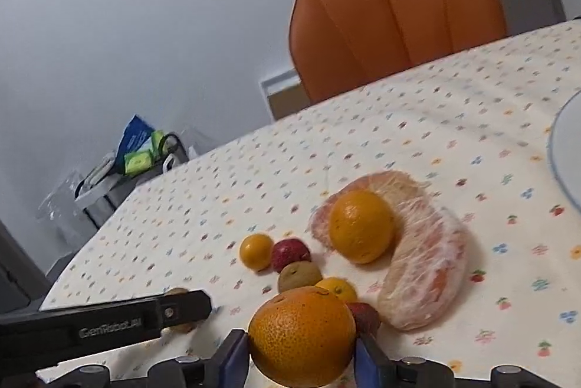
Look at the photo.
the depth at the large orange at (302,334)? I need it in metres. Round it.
0.12
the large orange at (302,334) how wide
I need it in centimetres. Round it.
3
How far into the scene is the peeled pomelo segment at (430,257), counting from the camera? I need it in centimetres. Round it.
20
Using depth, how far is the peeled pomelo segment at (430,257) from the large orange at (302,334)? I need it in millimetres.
96
